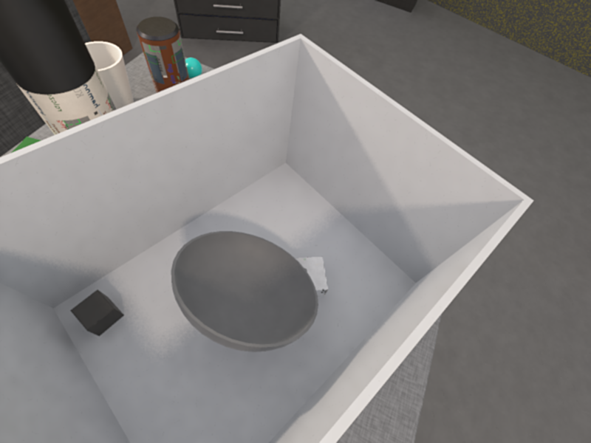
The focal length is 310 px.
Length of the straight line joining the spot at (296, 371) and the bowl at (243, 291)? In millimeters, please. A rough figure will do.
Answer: 119 millimeters
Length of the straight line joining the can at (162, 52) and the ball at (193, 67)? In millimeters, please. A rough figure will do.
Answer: 99 millimeters
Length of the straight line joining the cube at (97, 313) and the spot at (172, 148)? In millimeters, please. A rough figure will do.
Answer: 209 millimeters
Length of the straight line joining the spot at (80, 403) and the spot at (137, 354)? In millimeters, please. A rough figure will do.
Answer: 84 millimeters
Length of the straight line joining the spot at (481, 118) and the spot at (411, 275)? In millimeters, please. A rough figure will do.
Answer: 1735 millimeters
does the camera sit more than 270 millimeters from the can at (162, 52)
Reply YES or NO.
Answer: YES
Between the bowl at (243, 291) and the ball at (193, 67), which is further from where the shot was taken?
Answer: The ball is more distant.
